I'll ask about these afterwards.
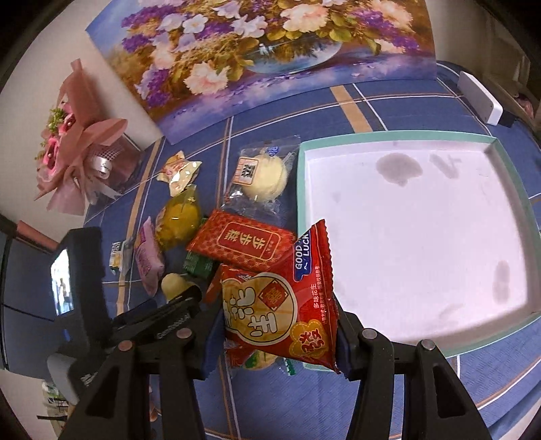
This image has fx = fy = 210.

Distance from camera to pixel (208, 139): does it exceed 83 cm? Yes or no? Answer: no
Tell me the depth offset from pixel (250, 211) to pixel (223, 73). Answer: Depth difference is 4.6 cm.
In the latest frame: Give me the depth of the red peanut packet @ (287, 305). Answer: Around 8.9 cm.
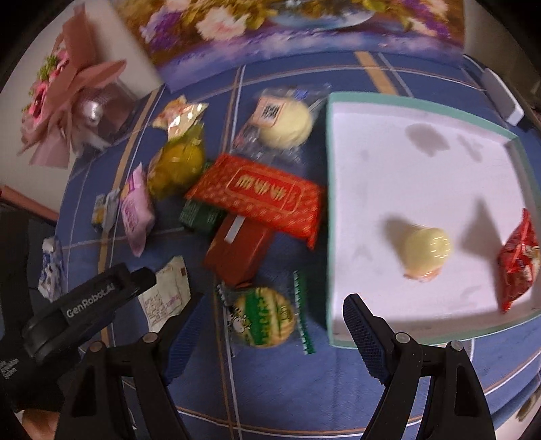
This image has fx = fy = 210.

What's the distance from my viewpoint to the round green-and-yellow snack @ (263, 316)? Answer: 15.1 cm.
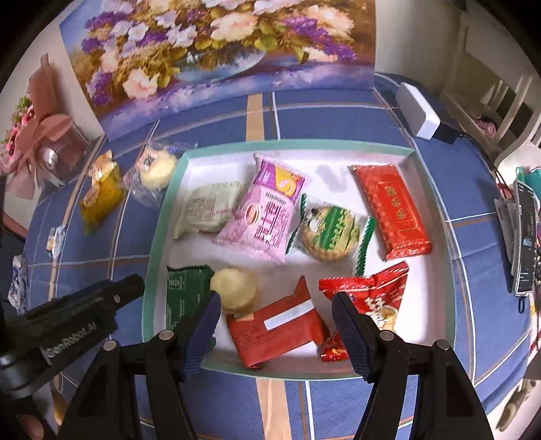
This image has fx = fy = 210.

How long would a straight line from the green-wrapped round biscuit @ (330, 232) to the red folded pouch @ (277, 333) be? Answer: Somewhere around 9.5 cm.
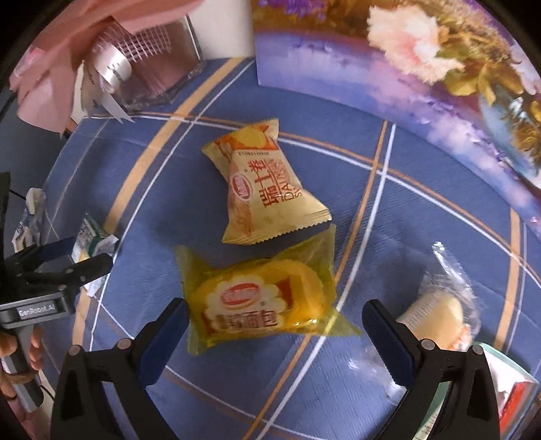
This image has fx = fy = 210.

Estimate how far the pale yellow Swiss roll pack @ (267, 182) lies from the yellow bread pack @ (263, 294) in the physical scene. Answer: I'd say 6.2 cm.
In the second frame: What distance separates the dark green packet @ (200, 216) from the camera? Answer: Estimated at 18.1 cm.
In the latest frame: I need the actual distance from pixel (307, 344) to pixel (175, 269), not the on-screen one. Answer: Roughly 11.6 cm.
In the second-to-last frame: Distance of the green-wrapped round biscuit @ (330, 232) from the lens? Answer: Depth: 17.7 cm.
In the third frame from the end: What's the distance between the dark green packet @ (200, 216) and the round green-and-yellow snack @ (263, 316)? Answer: Somewhere around 10.4 cm.
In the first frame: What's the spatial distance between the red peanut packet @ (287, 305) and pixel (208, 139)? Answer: They're about 36.3 cm apart.
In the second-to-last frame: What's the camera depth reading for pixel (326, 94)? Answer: It's about 29.5 cm away.
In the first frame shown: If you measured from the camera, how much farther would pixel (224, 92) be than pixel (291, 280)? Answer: Roughly 21.5 cm.
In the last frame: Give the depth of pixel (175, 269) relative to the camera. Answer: The depth is 15.4 cm.
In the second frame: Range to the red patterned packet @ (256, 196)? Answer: The red patterned packet @ (256, 196) sits about 16.4 cm away.
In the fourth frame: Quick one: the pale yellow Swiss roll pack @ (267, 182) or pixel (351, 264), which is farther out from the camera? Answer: That's pixel (351, 264).
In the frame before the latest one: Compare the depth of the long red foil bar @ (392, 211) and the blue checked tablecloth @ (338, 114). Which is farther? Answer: The blue checked tablecloth is farther.
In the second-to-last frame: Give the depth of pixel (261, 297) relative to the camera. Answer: The depth is 18.5 cm.
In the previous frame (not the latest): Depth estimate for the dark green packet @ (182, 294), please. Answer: About 16.8 cm from the camera.
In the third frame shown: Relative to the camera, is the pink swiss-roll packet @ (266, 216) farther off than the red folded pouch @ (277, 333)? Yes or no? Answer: yes
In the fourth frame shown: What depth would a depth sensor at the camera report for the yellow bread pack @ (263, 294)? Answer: Around 9.7 cm.
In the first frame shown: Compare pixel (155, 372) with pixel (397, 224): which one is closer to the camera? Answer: Pixel (155, 372) is closest.
